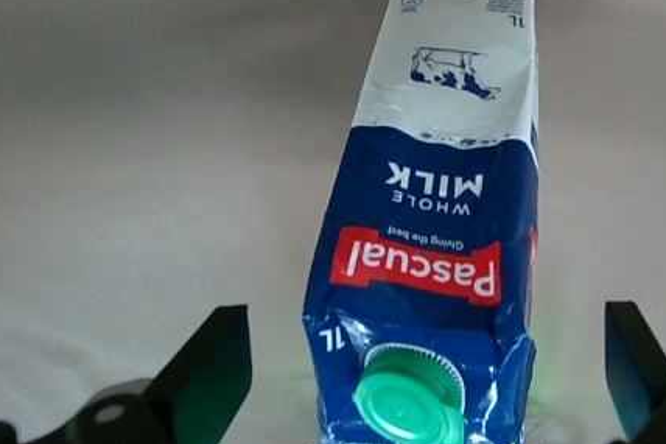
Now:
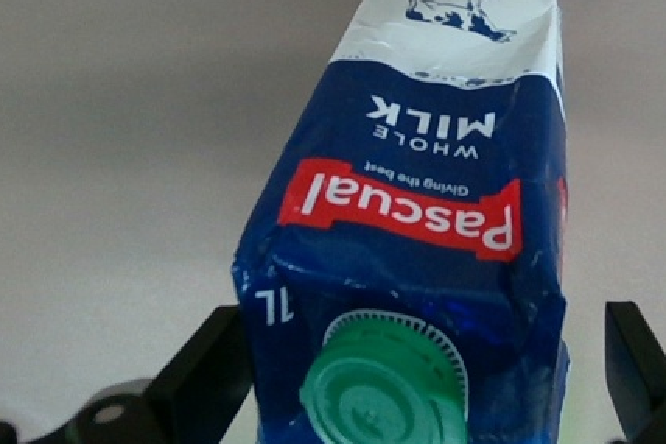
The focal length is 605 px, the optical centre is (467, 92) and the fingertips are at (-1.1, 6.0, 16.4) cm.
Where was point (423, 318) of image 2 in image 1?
[433, 349]
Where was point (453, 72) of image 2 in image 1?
[450, 132]
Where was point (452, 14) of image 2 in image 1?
[448, 74]
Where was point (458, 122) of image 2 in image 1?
[454, 181]
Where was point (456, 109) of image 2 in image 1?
[453, 169]
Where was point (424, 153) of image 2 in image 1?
[429, 212]
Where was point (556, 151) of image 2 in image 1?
[529, 204]
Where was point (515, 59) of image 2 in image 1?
[499, 120]
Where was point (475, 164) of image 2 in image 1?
[468, 221]
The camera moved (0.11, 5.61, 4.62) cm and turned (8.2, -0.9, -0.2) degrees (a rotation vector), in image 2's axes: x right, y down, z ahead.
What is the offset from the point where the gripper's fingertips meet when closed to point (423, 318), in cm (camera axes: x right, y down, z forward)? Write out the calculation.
Match in image 1: (433, 349)
Lens distortion: small
Corrected for the turn = (433, 349) rotated by (-8.2, 0.9, 0.2) degrees = (439, 458)
Shift in y = 458 − 318 = 140 px
Pixels from centre = 458 − 92 = 366 px
Depth = (focal length × move down − pixels from centre × move ahead) ÷ shift = (605 × 5.61 − 366 × 4.62) ÷ 140 = (3394.05 − 1690.92) ÷ 140 = 1703.13 ÷ 140 = 12.2 cm
Right of the camera = (x − centre x) × depth ÷ focal length = (423 − 467) × 12.2 ÷ 605 = -0.9 cm
Down from the camera = (y − centre y) × depth ÷ focal length = (318 − 92) × 12.2 ÷ 605 = 4.6 cm
From the fingertips = (right, down, depth) − fingertips = (-0.9, 4.6, 12.2) − (-1.1, 6.0, 16.4) = (0.2, -1.4, -4.2) cm
Between the fingers? no
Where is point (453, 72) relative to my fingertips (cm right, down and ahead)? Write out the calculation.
Match in image 1: (450, 132)
Lens distortion: small
Corrected for the turn = (450, 132) rotated by (-8.2, 0.9, 0.2) degrees = (459, 220)
Shift in y = 220 − 72 = 148 px
Pixels from centre = 220 − 92 = 128 px
Depth = (focal length × move down − pixels from centre × move ahead) ÷ shift = (605 × 5.61 − 128 × 4.62) ÷ 148 = (3394.05 − 591.36) ÷ 148 = 2802.69 ÷ 148 = 18.9 cm
Right of the camera = (x − centre x) × depth ÷ focal length = (453 − 467) × 18.9 ÷ 605 = -0.4 cm
Down from the camera = (y − centre y) × depth ÷ focal length = (72 − 92) × 18.9 ÷ 605 = -0.6 cm
From the fingertips = (right, down, depth) − fingertips = (-0.4, -0.6, 18.9) − (-1.1, 6.0, 16.4) = (0.7, -6.6, 2.5) cm
Between the fingers? no
